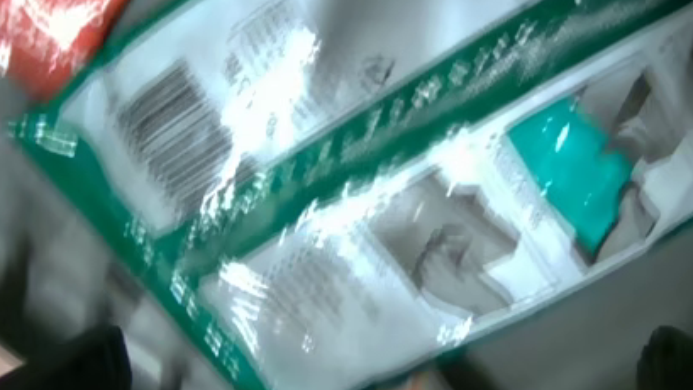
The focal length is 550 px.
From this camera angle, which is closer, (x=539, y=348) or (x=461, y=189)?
(x=461, y=189)

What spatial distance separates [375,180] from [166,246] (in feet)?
0.23

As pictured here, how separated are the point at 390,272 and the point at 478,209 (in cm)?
3.4

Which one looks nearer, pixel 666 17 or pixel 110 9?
pixel 666 17

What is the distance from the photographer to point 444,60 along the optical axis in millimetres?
139

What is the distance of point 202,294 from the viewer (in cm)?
18.5

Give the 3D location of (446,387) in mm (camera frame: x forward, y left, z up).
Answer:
(185, -33, -64)

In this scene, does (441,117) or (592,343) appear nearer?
(441,117)

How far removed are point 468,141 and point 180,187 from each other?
0.09 metres

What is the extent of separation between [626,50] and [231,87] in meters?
0.10

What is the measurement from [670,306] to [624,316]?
0.044 feet

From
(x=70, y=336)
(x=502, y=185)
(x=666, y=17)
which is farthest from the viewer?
(x=70, y=336)

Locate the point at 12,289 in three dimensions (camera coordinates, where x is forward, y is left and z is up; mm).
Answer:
(205, 119, -33)

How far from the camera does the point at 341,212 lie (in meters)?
0.16

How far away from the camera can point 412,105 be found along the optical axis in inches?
5.72

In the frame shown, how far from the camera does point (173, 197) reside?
16.9 centimetres

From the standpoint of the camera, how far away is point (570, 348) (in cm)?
17.3

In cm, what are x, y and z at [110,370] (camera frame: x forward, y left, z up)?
(9.8, 4.0, -3.0)

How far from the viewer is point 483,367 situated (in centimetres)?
18.1

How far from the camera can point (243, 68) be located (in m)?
0.15

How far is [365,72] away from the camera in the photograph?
0.14 metres

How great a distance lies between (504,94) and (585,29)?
2.5 centimetres

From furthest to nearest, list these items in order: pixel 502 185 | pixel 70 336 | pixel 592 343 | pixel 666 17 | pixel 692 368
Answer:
1. pixel 70 336
2. pixel 592 343
3. pixel 502 185
4. pixel 666 17
5. pixel 692 368
